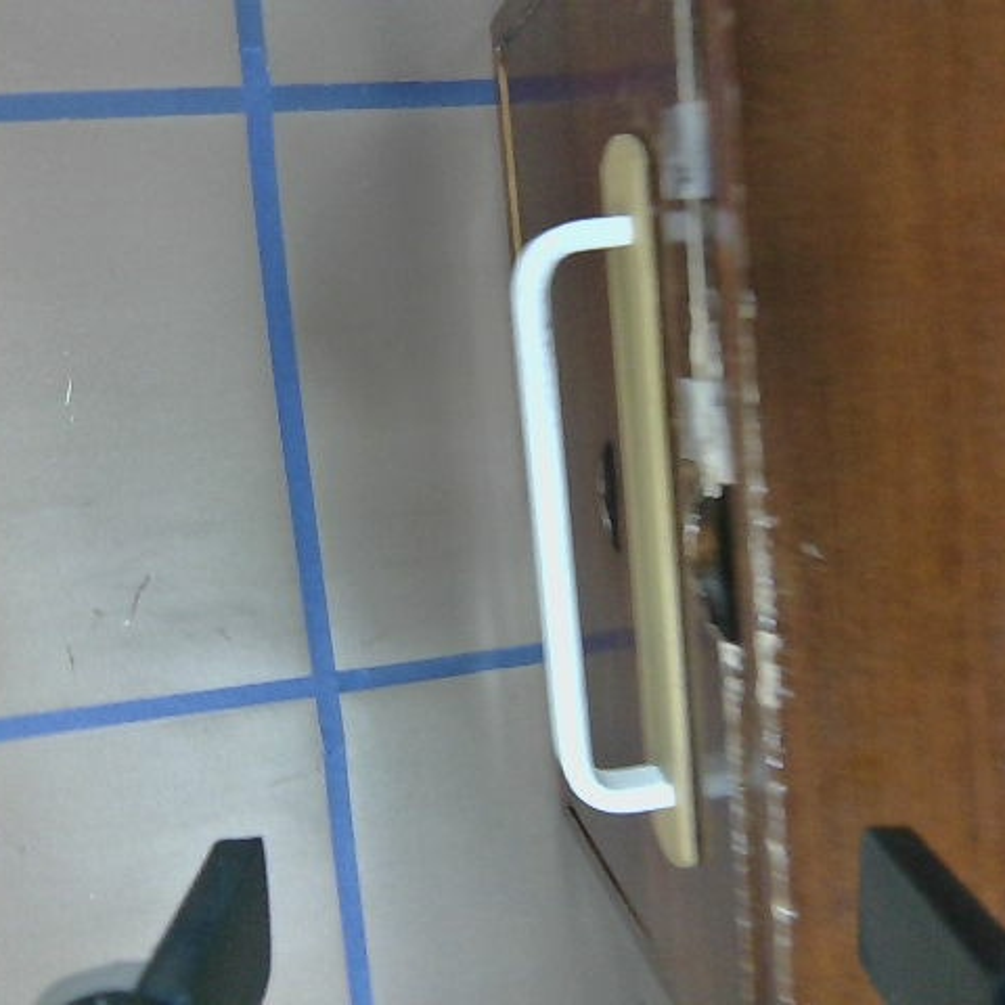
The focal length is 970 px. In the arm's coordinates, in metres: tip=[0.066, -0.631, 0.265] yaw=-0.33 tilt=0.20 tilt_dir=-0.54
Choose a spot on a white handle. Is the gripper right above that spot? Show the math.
White handle: at (616, 790)
Where the gripper would land: (391, 549)
Gap right in the picture ≈ 0.046 m
Gap up in the picture ≈ -0.041 m
Picture right, in the arm's axes = (cos(yaw), sin(yaw)) = (cos(-0.33), sin(-0.33)) = (0.946, -0.324)
Picture up, in the arm's axes = (-sin(yaw), cos(yaw)) = (0.324, 0.946)
Move = gap right · picture right + gap up · picture up = 0.046 · (0.946, -0.324) + (-0.041) · (0.324, 0.946) = (0.030, -0.054) m
Goal = tip + move = (0.066, -0.631) + (0.030, -0.054) = (0.096, -0.685) m
Distance to move = √(0.030² + (-0.054)²) = 0.062 m
Lined up (within 0.02 m)? 0.062 ≥ 0.02, so no
